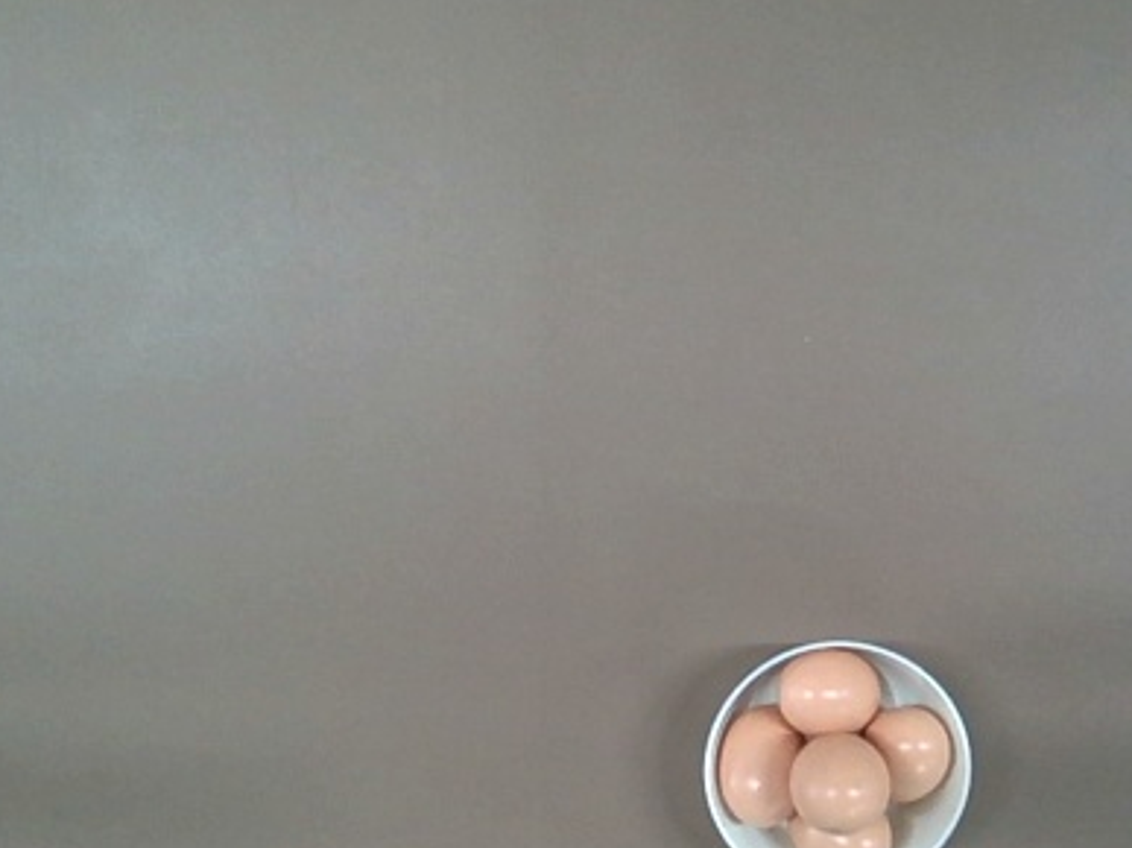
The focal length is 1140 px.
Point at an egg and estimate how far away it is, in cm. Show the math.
Pixel: (829, 688)
Endpoints: (779, 693), (878, 693)
Apparent size = 878 − 779 = 99 px
Actual size ≈ 4.4 cm
Depth = focal length × actual size / apparent size = 1140 × 4.4 / 99 = 50.7 cm
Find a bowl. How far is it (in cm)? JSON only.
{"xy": [919, 828], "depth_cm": 51.6}
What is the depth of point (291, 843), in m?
0.560
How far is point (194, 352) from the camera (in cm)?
52.6
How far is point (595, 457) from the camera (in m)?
0.531
